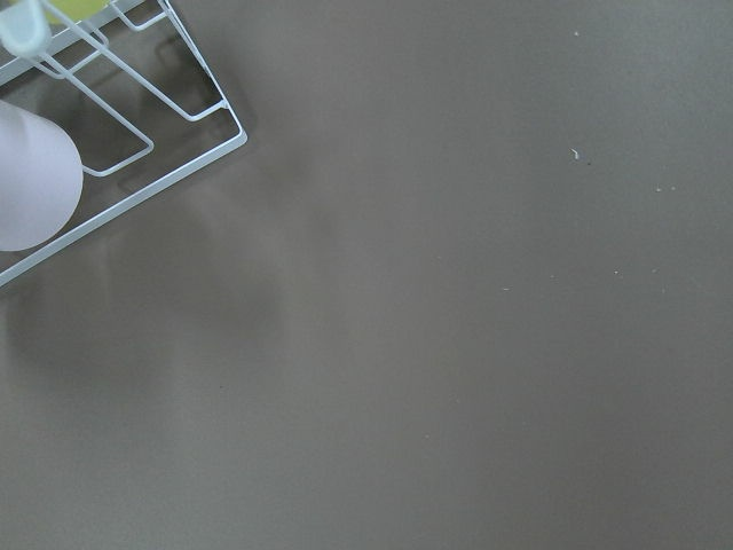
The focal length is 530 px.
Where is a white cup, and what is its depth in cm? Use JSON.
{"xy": [41, 174], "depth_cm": 25.9}
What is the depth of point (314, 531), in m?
0.34
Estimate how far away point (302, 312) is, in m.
0.36
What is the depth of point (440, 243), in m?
0.36
